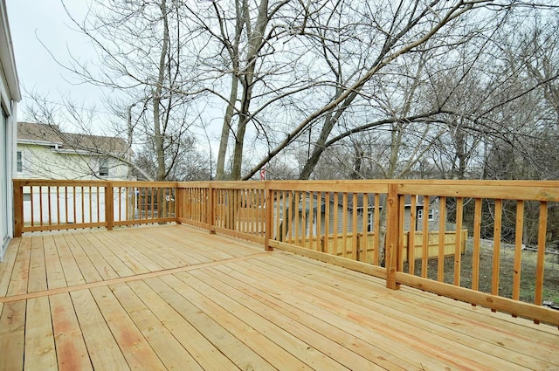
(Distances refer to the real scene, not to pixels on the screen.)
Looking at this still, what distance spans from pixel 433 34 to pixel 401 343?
4702 millimetres

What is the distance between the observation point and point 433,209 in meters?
12.9

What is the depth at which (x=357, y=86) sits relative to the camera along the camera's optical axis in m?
5.38

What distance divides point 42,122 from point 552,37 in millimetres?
11031

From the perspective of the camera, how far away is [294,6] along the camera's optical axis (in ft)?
17.7

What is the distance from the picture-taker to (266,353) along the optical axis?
1.52 metres

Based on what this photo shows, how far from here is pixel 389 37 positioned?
532 cm

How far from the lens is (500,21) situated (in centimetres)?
442

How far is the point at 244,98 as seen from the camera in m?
6.25

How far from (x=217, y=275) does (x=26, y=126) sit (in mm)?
9191

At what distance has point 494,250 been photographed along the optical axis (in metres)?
1.92

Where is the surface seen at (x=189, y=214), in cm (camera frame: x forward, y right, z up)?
(587, -177, -56)

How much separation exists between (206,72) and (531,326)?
5.30 m

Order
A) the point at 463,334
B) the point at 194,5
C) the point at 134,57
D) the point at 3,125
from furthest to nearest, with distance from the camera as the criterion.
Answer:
the point at 134,57, the point at 194,5, the point at 3,125, the point at 463,334

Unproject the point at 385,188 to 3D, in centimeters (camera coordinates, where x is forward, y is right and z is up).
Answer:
(252, 89, -2)

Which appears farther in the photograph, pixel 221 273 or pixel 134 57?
pixel 134 57

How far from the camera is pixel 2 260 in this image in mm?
3273

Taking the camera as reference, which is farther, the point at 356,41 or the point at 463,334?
the point at 356,41

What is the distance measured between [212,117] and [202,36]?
2.08 m

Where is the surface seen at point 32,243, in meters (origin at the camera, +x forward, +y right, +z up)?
(4.20, -3.46, -0.82)

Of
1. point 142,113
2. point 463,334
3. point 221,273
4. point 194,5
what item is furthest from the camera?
point 142,113

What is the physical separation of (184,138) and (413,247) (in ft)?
23.3
